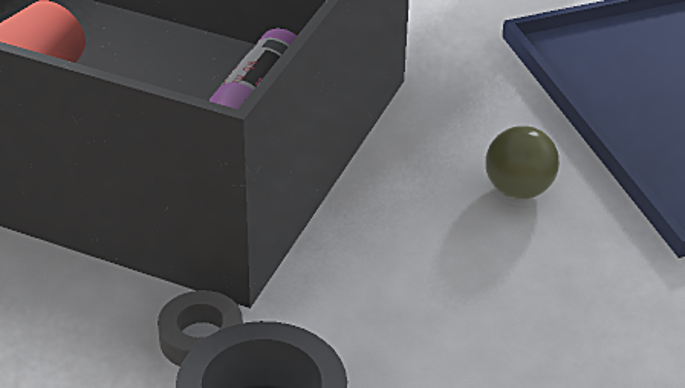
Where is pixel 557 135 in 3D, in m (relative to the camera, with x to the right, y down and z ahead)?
(0.177, -0.048, 1.148)

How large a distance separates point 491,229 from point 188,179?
253mm

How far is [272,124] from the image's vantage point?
0.930 m

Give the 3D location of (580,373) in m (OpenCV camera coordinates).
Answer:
(0.163, 0.123, 0.949)

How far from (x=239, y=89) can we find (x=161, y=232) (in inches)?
6.83

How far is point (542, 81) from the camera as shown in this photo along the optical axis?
119.5 cm

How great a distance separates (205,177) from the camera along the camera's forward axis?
0.926 meters

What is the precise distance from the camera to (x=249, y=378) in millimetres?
925

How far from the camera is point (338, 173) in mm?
1097

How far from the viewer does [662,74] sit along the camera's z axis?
1210mm

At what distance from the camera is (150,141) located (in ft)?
3.037

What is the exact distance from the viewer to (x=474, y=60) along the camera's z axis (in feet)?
4.021

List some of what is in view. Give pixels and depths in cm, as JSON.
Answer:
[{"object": "ball", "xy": [522, 162], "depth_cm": 104.7}]
